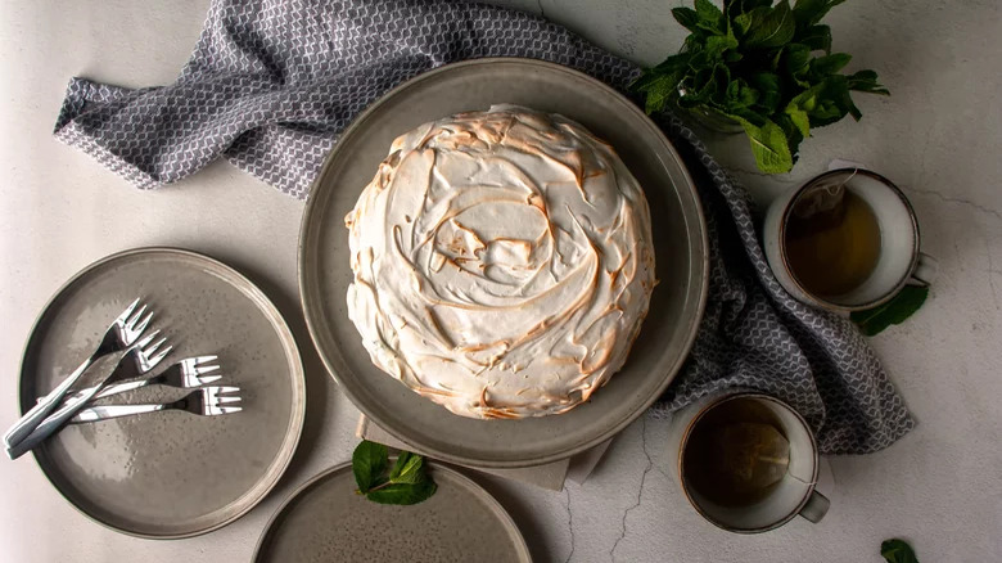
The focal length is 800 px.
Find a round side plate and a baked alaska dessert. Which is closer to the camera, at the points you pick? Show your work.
Round side plate: pixel (669, 264), depth: about 52.8 cm
Baked alaska dessert: pixel (501, 262), depth: about 47.6 cm
Depths: 47.6 < 52.8
Closer to the camera: baked alaska dessert
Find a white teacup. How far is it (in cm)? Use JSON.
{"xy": [892, 241], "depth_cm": 54.1}
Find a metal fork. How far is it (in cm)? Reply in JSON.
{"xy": [186, 404], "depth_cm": 60.2}
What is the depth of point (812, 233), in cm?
56.0
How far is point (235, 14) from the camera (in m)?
0.596
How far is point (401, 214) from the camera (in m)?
0.479
